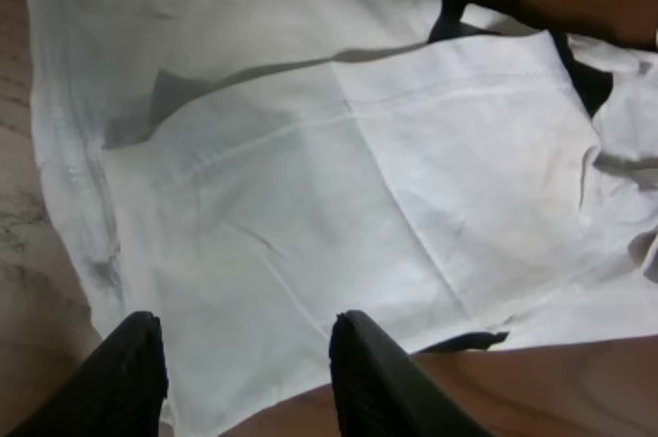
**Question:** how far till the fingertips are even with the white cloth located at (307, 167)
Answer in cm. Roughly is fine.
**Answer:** approx. 10 cm

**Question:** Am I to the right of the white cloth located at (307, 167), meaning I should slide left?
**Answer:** no

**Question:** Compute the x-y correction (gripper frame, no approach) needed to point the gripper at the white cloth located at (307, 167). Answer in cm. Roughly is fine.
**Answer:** right by 2 cm, down by 2 cm

